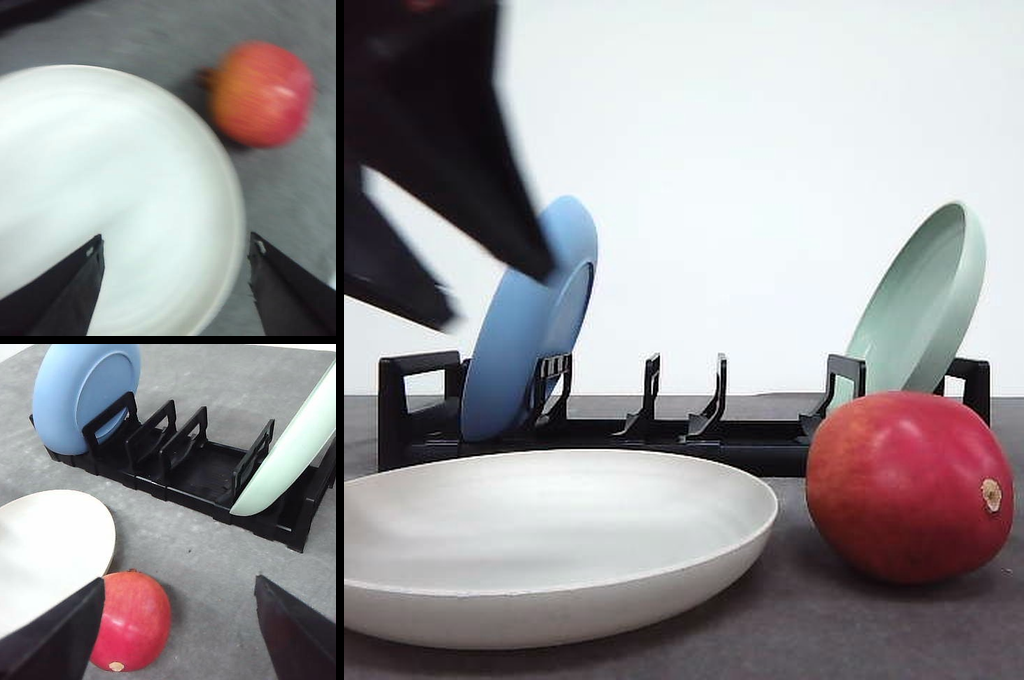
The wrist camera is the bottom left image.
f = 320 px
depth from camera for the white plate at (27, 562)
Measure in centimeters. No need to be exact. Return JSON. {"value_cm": 39}
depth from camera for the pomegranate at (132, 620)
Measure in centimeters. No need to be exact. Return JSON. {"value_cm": 24}
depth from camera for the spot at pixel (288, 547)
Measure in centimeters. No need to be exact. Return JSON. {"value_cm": 33}
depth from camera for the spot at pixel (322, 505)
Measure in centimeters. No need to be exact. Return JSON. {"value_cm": 36}
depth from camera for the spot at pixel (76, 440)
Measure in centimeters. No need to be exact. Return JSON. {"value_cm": 43}
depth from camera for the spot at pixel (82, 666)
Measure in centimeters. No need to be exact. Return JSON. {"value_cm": 10}
